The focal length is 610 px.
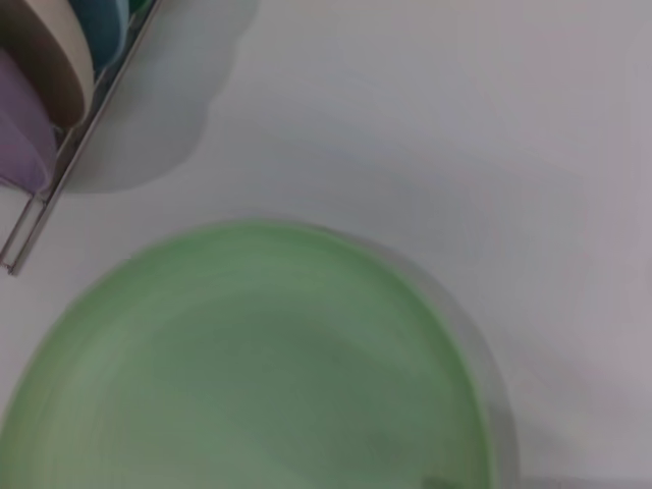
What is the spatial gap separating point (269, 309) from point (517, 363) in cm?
11.1

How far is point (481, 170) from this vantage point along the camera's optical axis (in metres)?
0.286

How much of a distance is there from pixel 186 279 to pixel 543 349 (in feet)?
0.538

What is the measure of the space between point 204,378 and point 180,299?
0.040 meters

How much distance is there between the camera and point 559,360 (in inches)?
10.15

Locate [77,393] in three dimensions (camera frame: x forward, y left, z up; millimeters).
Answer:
(294, 120, -70)

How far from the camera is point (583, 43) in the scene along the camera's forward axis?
292 mm

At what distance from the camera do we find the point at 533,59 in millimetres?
295

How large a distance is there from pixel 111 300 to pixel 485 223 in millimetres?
181

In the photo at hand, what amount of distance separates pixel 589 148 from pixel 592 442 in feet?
0.418

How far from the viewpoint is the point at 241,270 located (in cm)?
28.9

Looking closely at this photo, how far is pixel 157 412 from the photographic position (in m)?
0.283

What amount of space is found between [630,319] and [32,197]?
29.1 centimetres

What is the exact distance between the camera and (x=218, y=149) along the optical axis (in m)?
0.316

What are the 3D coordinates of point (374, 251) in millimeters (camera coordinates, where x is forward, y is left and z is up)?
(285, -19, -2)

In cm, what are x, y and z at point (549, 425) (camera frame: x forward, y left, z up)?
(25.1, -8.7, -7.2)

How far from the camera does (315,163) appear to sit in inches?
11.93

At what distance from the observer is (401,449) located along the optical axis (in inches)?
10.20
